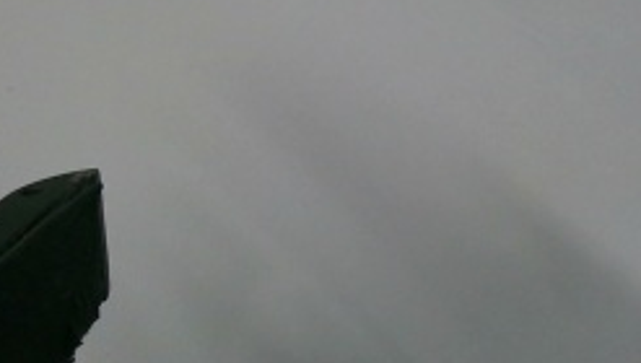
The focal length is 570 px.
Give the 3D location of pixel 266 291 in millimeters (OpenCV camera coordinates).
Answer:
(-14, 29, 150)

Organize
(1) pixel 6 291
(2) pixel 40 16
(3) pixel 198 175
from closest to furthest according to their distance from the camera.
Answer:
(1) pixel 6 291, (3) pixel 198 175, (2) pixel 40 16

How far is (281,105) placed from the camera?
18.2 centimetres

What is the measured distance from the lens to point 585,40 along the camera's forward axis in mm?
193

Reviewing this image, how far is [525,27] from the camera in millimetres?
196

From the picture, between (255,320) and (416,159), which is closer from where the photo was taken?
(255,320)

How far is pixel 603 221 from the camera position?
6.19 inches

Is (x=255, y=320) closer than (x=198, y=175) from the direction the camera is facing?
Yes

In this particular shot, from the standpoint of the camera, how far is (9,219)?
0.074 m

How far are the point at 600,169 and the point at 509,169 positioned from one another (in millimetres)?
27

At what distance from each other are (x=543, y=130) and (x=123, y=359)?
13.6 centimetres

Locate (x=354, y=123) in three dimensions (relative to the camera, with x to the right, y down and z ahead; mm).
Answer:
(11, -19, 177)

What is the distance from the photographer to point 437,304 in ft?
0.482

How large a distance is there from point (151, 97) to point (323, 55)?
0.059 meters

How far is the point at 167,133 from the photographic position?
17.7 cm

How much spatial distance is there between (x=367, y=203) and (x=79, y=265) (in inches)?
3.71

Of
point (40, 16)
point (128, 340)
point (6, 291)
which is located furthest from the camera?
point (40, 16)

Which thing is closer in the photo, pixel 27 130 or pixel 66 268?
pixel 66 268

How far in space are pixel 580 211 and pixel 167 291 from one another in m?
0.116

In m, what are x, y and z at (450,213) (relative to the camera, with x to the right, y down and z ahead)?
(0.037, 0.009, 0.160)

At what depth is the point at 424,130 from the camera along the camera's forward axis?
175 mm

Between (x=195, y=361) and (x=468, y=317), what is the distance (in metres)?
0.069

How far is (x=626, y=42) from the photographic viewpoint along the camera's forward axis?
0.627ft
